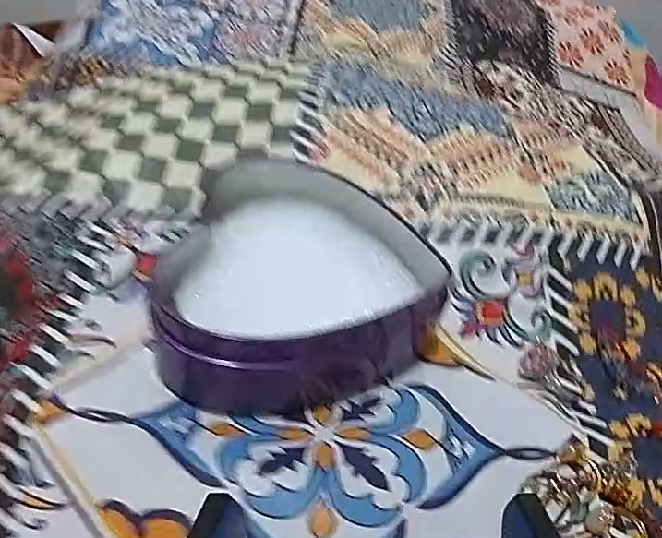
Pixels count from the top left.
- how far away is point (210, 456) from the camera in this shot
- 15.7 cm
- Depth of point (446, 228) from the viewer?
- 24.7 cm
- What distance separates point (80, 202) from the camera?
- 23.9 cm
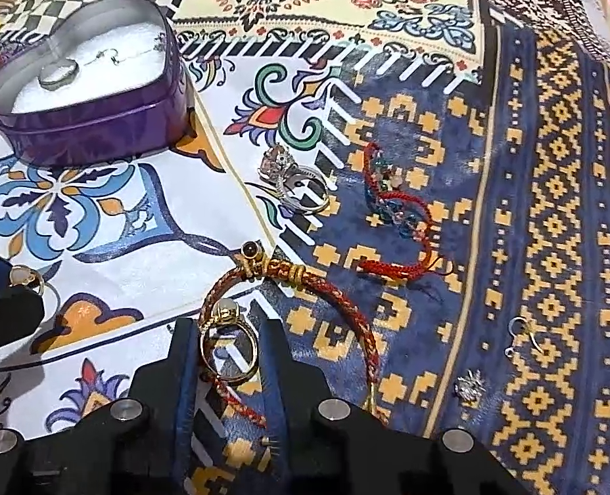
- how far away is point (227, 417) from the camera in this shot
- 11.2 cm
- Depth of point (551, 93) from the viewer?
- 15.4 cm
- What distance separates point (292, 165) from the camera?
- 16.3 cm
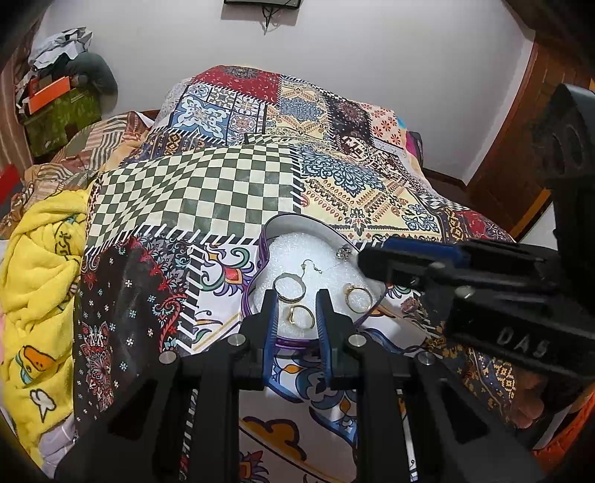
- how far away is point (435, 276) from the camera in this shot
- 8.7 cm
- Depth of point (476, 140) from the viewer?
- 144.6 cm
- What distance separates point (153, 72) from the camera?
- 88.1 cm
